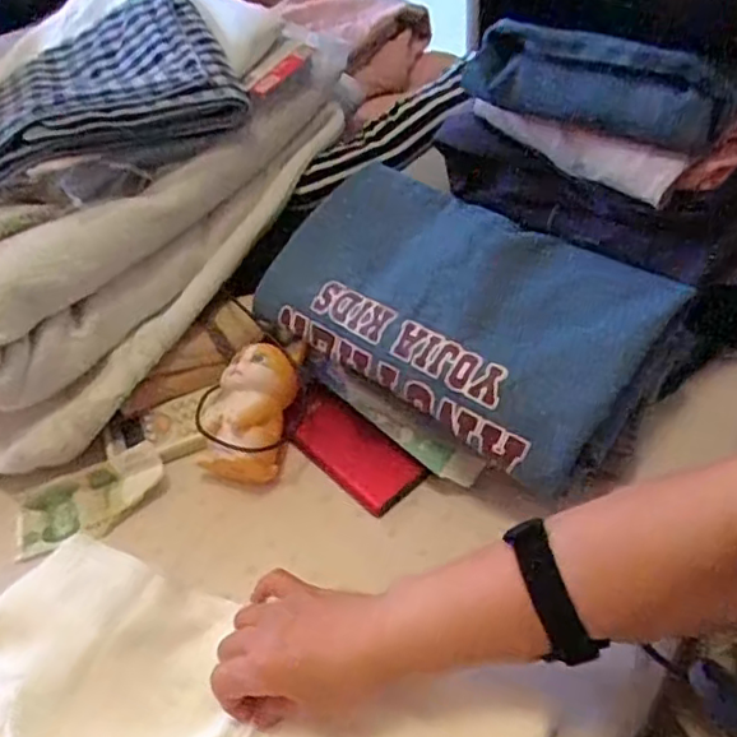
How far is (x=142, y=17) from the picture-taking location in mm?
736

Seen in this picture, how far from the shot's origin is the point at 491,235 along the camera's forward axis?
23.81 inches

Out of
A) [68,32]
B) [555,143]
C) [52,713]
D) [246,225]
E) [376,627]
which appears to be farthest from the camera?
[68,32]

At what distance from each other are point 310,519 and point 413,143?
0.361 metres

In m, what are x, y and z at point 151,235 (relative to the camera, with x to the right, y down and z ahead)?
(-0.190, -0.116, 0.653)

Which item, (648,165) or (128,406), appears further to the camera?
(128,406)

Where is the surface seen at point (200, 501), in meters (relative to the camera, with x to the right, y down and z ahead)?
(-0.134, 0.106, 0.601)

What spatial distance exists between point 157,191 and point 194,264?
7.2 centimetres

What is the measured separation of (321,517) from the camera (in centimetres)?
58.8

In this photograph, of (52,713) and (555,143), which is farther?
(555,143)

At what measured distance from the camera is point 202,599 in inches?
21.18

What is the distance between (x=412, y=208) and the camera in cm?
63.9

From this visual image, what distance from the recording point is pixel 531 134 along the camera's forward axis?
22.17 inches

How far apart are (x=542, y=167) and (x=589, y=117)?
5.8 cm

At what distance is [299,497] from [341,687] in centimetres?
19.0

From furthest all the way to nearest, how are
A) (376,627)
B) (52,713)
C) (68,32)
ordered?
(68,32) → (52,713) → (376,627)

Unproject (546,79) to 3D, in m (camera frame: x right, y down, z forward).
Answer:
(0.127, -0.207, 0.540)

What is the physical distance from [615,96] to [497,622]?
13.72 inches

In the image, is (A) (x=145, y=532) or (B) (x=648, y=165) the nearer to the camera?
(B) (x=648, y=165)

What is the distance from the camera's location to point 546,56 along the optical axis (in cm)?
52.0

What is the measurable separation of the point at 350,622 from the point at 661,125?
385mm

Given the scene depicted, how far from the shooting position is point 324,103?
75.1 cm

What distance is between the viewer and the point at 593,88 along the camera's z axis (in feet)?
1.673
